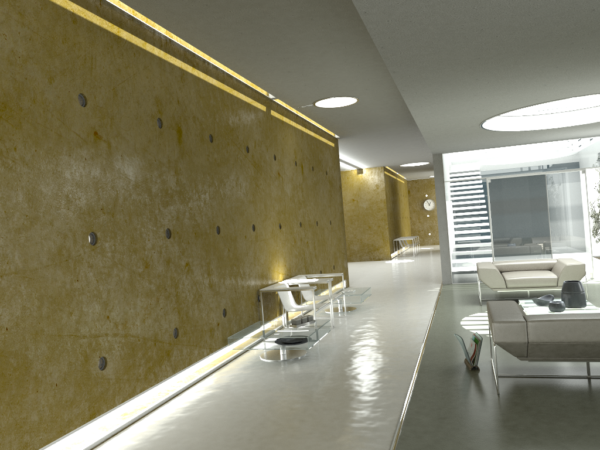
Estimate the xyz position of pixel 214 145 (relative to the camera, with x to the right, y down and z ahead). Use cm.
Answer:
(-94, -87, 571)

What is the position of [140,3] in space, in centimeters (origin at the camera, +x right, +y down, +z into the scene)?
(-128, -177, 415)

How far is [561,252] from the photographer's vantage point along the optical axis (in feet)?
33.0

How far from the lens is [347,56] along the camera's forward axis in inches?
232

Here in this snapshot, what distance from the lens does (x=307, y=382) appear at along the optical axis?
15.6ft

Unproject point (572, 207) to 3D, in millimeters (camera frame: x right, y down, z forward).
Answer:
(5228, -343, 9981)

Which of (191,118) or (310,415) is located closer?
(310,415)

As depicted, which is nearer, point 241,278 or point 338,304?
point 241,278

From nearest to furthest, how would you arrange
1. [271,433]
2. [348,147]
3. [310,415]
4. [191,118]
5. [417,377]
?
1. [271,433]
2. [310,415]
3. [417,377]
4. [191,118]
5. [348,147]

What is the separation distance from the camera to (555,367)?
4625 mm

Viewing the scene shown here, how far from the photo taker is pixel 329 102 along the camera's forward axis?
27.4 ft

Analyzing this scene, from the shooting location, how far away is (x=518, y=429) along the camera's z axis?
3367 millimetres

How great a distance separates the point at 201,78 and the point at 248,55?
56 cm

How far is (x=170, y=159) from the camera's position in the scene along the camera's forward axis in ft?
15.8

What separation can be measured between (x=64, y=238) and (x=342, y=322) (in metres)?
4.73

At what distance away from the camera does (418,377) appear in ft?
15.2

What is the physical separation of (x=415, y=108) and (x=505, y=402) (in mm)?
3490

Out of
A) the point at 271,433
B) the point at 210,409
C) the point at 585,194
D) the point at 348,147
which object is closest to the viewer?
the point at 271,433

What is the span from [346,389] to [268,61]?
361 centimetres

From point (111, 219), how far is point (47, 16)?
1454mm

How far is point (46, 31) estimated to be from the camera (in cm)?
345

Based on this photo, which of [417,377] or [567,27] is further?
[417,377]

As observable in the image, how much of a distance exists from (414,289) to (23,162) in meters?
8.37
